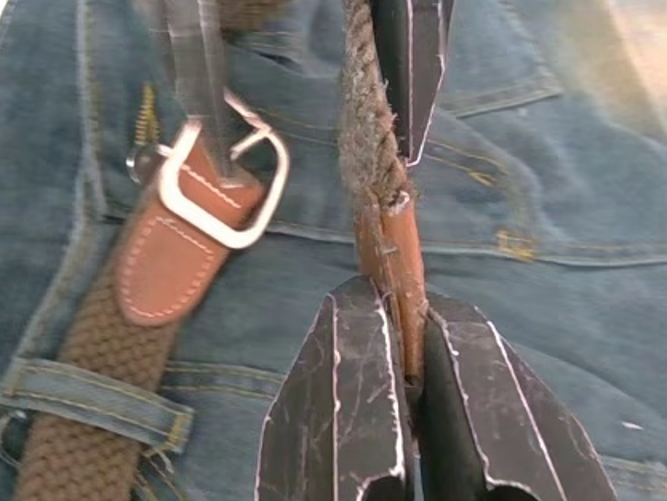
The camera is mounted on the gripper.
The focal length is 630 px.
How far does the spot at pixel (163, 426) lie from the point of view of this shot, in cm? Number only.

17.3

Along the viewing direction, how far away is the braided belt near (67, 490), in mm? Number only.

157

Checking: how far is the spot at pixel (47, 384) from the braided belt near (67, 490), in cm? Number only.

2.7

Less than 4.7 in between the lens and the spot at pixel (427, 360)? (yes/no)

Yes.

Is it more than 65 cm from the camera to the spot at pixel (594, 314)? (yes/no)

No.

